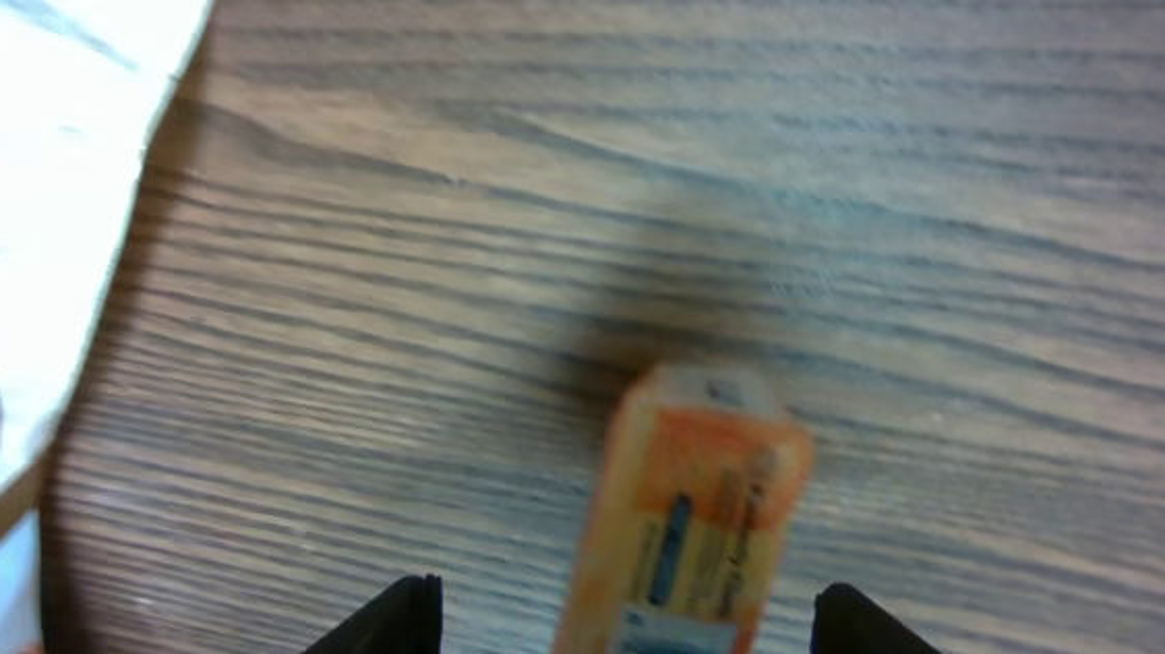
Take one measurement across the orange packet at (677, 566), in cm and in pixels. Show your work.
Actual size ≈ 2.5 cm
Edge pixels: (582, 542), (769, 590)
Size in pixels = sqrt((769 - 582)^2 + (590 - 542)^2) = 193 px
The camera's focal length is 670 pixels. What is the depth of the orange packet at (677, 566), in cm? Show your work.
Depth = focal length * actual size / size in pixels = 670 * 2.5 / 193 = 8.7 cm
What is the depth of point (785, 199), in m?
0.131
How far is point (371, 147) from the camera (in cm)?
13.9
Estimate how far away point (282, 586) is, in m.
0.148
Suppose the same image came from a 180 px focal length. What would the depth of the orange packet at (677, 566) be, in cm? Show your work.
Depth = focal length * actual size / size in pixels = 180 * 2.5 / 193 = 2.3 cm
